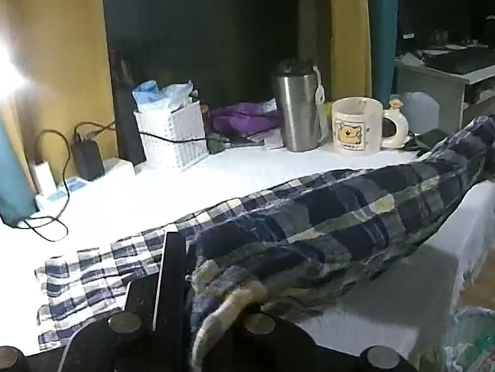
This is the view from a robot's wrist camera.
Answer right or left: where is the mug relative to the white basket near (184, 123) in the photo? Right.
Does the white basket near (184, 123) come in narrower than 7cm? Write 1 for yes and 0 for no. 0
